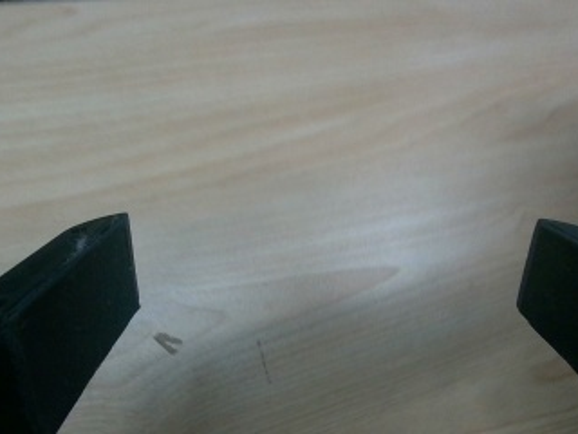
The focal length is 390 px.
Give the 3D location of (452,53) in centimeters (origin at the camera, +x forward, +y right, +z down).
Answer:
(23.9, 10.0, -10.0)

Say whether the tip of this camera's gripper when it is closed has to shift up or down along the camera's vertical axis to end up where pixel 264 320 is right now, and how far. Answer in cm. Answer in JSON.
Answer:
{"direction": "down", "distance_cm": 3.1}

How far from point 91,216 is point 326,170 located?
0.103m

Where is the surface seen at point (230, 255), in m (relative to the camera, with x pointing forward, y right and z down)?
(0.157, -0.024, 0.016)

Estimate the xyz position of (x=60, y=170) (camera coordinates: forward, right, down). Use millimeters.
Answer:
(168, -98, -20)

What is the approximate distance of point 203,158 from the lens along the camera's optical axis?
17.9 cm

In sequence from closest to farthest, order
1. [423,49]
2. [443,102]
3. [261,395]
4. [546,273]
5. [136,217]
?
[546,273], [261,395], [136,217], [443,102], [423,49]

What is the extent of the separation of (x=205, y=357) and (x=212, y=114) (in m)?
0.114

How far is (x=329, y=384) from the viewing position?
5.42 inches

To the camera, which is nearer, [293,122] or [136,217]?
[136,217]

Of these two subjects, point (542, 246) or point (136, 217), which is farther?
point (136, 217)

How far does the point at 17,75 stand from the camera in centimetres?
19.2

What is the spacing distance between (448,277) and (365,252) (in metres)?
0.036

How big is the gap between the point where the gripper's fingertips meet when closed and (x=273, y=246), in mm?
51

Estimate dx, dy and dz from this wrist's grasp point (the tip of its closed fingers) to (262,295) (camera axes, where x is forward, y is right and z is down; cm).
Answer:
(3.7, -2.0, 2.3)

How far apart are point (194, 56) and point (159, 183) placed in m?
0.083

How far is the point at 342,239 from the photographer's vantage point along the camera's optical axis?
0.545ft

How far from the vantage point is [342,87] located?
8.35 inches

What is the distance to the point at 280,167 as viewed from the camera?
0.595 ft

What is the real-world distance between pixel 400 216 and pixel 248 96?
9.7 centimetres

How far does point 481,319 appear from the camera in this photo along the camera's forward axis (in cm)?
15.6

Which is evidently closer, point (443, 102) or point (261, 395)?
point (261, 395)

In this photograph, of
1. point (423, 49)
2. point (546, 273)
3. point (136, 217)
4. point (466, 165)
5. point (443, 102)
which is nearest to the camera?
point (546, 273)

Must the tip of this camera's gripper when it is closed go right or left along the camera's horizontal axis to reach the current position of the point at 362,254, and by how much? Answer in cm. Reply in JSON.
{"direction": "right", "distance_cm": 2.0}

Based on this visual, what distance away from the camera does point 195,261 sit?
15.5 centimetres

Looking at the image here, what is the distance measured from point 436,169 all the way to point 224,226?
0.106 m

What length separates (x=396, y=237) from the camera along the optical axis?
0.557ft
